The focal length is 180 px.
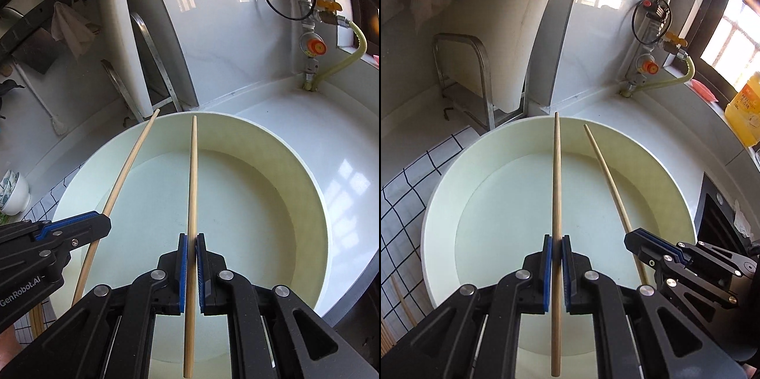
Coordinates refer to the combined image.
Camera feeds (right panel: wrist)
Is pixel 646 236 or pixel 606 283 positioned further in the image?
pixel 646 236

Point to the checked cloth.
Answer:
(382, 222)

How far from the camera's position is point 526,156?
23.4cm

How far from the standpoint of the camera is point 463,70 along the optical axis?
0.196 meters

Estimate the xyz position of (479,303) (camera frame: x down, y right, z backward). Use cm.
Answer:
(4.8, -3.8, -5.7)

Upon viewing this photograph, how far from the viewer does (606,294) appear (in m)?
0.062

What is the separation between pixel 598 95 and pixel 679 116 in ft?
0.799

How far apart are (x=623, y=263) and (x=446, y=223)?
0.664 feet

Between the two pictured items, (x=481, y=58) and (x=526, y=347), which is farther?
(x=481, y=58)

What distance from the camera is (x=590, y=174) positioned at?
24.6 cm

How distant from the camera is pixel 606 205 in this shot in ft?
0.752

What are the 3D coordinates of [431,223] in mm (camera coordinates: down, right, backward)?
(29, -119, -117)

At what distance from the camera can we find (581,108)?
13.66 inches

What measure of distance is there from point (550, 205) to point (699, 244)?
0.557ft

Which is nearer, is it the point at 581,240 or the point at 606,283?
the point at 606,283

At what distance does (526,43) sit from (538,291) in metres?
0.214

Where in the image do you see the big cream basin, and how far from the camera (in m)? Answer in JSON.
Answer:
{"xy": [668, 187], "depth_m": 0.215}

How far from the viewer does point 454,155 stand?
0.678 ft

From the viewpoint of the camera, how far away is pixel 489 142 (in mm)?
176
